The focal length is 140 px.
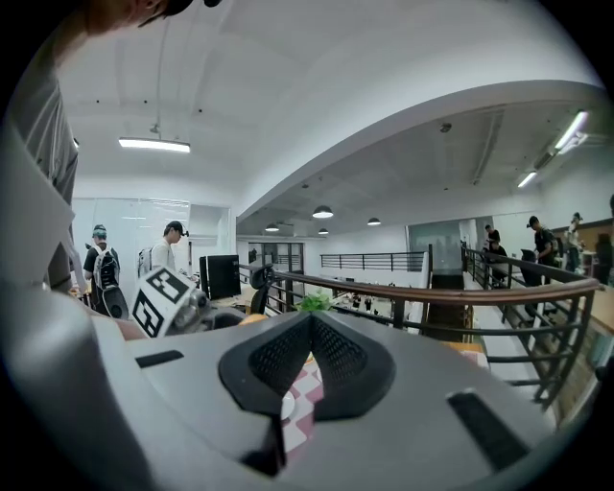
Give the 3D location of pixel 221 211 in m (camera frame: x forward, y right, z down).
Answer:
(3.146, -2.205, -0.762)

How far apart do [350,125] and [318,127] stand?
0.433m

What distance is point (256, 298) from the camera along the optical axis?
3.068ft

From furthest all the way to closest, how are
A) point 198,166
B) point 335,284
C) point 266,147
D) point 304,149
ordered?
point 198,166
point 266,147
point 304,149
point 335,284

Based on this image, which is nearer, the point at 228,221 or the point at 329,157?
the point at 329,157

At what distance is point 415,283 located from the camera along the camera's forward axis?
5.152 metres

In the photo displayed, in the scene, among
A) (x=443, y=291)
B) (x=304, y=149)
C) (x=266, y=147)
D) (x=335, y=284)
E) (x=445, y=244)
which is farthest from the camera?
(x=445, y=244)

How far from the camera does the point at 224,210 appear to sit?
10.441 ft

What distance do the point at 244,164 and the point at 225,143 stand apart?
0.688 metres

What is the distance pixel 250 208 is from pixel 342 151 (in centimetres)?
215.4

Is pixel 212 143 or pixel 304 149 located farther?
pixel 212 143

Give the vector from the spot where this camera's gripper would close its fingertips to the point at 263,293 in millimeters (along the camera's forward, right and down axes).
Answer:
(876, -342, 317)

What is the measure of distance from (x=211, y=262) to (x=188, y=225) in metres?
2.039

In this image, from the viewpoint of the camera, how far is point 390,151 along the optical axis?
2867mm

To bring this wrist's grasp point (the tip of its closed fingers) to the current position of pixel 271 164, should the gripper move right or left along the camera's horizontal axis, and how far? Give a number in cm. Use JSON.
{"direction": "left", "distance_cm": 59.2}

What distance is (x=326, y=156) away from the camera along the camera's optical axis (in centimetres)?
126.1

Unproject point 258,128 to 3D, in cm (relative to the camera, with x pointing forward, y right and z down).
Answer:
(235.8, -106.8, -230.3)

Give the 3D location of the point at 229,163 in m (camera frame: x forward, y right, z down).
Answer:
(2.999, -2.001, -1.936)

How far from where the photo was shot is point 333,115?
110.7cm

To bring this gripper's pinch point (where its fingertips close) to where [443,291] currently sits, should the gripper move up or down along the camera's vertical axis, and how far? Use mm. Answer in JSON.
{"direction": "down", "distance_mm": 223}

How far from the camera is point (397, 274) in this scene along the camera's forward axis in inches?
226.92

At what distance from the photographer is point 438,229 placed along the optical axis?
15.617ft

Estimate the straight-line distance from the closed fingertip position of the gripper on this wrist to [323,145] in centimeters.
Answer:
146.2

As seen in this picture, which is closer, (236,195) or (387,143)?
(387,143)

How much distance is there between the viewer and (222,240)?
10.566 feet

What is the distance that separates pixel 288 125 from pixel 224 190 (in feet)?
7.191

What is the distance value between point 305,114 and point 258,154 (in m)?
1.427
